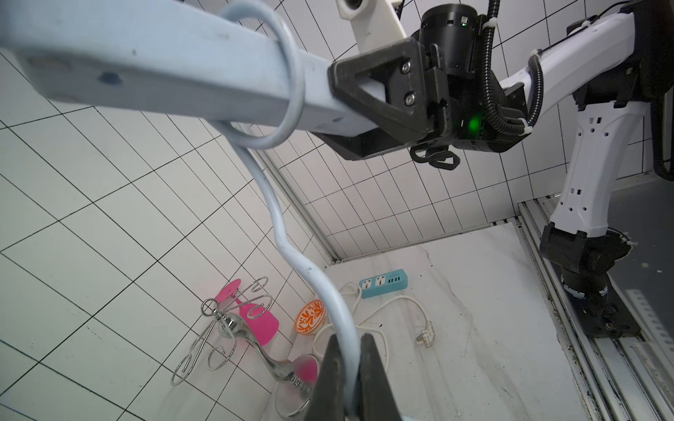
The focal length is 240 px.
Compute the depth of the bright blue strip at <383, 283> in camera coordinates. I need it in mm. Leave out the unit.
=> 701
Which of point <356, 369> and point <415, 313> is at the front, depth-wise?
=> point <356, 369>
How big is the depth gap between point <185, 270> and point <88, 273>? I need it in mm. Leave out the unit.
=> 127
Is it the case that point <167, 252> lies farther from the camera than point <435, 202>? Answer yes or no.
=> No.
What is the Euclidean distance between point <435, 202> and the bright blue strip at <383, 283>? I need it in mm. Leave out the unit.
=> 298
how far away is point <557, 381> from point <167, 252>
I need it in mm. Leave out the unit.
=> 797
